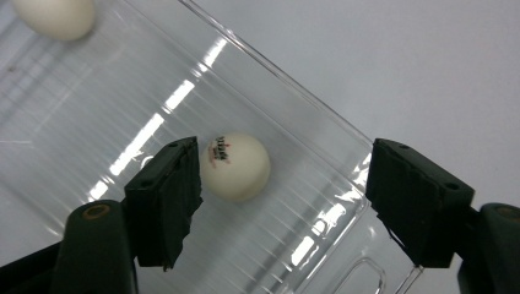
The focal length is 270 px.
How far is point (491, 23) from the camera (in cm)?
19.0
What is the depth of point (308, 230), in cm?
18.0
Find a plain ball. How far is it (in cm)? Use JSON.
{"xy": [55, 16], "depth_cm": 15.4}
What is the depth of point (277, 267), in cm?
17.9
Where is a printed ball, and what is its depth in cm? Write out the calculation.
Pixel: (236, 167)
Opposite edges: (235, 132), (235, 200)
Span in pixels = 200 − 132 = 68 px
Real span ≈ 4.0 cm
Depth = focal length × real span ÷ span in pixels = 270 × 4.0 ÷ 68 = 15.9 cm
